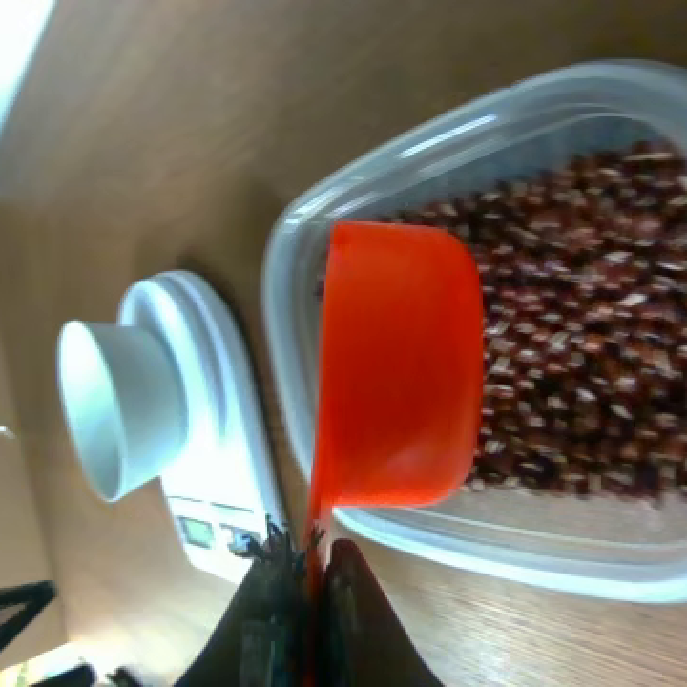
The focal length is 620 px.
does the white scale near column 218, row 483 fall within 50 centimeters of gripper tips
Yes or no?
yes

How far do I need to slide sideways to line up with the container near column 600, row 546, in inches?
right by 2.6 inches

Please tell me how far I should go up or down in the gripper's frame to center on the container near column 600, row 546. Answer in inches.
down by 1.3 inches

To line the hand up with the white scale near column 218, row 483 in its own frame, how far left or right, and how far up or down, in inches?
left by 2.8 inches, then down by 7.3 inches

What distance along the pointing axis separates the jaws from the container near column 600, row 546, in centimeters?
4.1 centimeters

